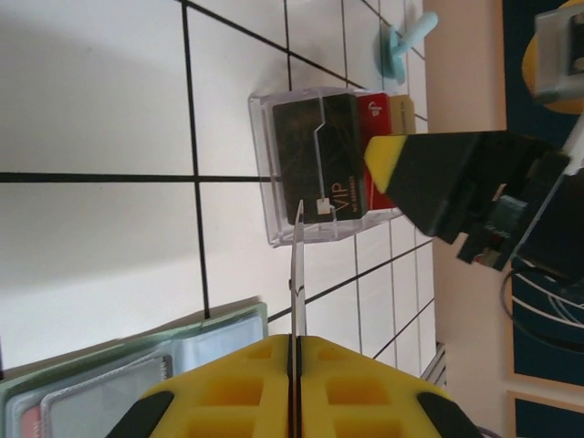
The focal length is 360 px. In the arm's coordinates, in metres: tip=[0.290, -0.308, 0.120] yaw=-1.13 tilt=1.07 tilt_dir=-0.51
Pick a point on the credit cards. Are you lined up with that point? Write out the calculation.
Credit cards: at (319, 154)
Going straight down, the gripper lands at: (84, 309)
Offset right in the image ≈ 0.135 m
Offset up in the image ≈ 0.091 m
Image right, in the arm's axes = (cos(yaw), sin(yaw)) = (cos(-1.13), sin(-1.13)) = (0.427, -0.904)
Image up, in the arm's axes = (-sin(yaw), cos(yaw)) = (0.904, 0.427)
Move = offset right × image right + offset up × image up = 0.135 × (0.427, -0.904) + 0.091 × (0.904, 0.427) = (0.140, -0.083) m
New position = tip + move = (0.290, -0.308) + (0.140, -0.083) = (0.430, -0.391) m
Distance to move = √(0.140² + (-0.083)²) = 0.163 m
Lined up (within 0.02 m)? 0.163 ≥ 0.02, so no
